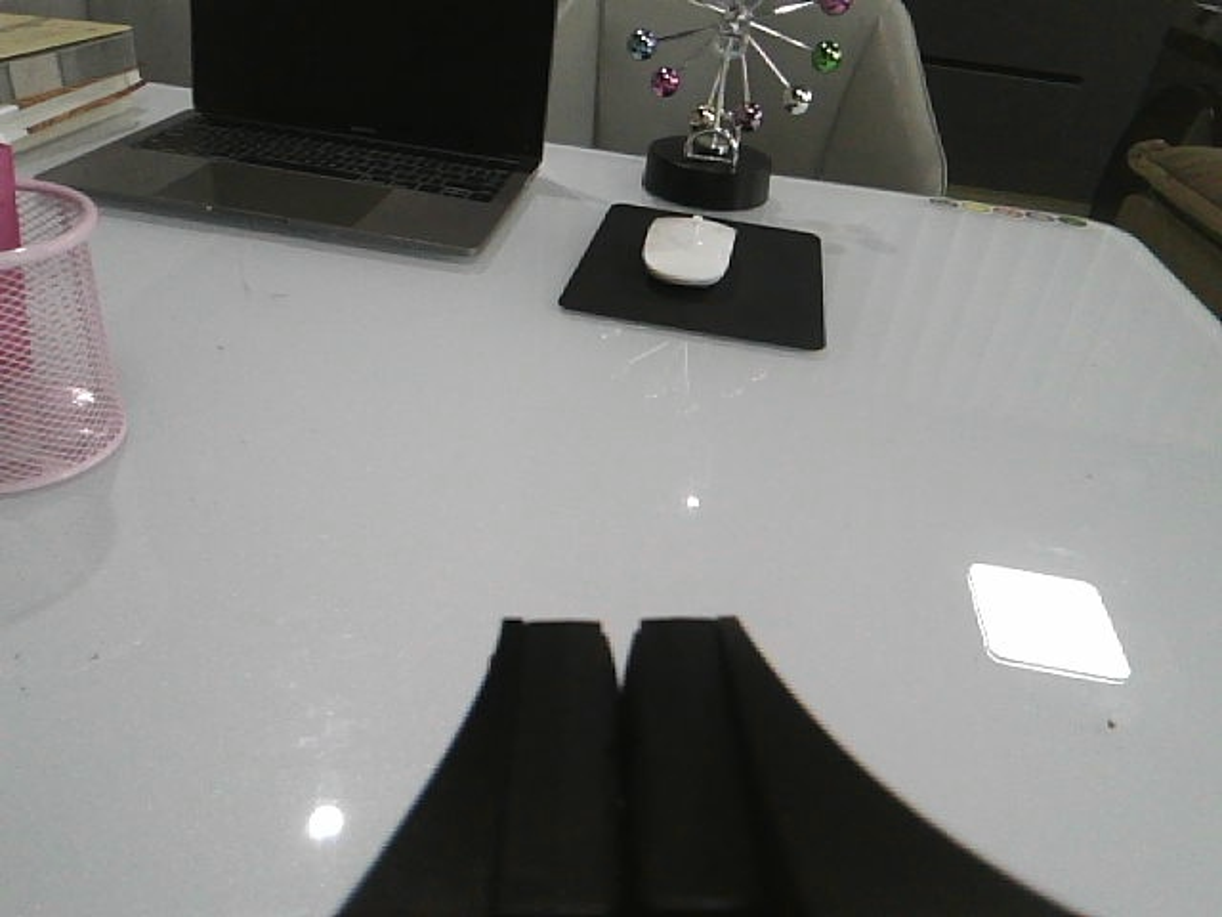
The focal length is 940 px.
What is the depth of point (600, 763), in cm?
8.8
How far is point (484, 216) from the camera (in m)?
0.671
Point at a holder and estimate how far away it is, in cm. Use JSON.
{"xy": [62, 409], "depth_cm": 37.9}
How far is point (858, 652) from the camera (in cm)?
35.3
